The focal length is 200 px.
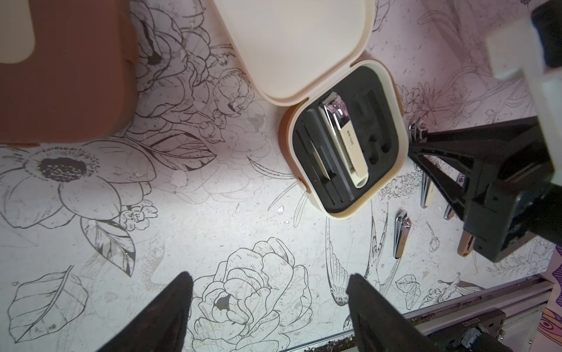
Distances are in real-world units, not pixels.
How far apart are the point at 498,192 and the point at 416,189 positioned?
0.383 ft

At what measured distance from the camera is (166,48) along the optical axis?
0.423ft

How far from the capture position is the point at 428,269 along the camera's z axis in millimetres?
275

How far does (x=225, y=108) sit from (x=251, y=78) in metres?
0.028

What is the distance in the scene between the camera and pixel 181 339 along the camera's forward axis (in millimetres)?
83

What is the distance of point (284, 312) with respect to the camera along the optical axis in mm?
205

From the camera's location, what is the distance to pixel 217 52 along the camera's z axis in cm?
13.8

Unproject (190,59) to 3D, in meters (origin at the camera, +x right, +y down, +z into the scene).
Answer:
(-0.055, -0.072, 0.134)

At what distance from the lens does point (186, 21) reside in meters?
0.129

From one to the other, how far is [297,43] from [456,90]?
0.648 ft

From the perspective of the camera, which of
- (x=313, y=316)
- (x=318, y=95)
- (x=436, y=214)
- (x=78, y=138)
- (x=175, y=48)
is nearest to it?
(x=78, y=138)

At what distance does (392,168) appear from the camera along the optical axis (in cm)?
19.6

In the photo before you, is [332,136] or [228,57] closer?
[228,57]

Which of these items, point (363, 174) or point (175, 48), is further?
point (363, 174)

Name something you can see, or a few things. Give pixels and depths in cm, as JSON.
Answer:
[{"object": "cream case", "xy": [395, 127], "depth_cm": 18.5}, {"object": "large cream-handled clipper", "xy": [345, 143], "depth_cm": 16.4}, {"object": "closed brown case", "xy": [61, 76], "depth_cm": 9.7}]

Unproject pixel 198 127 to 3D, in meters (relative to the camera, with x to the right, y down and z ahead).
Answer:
(-0.054, -0.031, 0.144)

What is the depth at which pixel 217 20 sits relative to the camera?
0.441ft

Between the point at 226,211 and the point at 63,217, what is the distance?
0.105 m
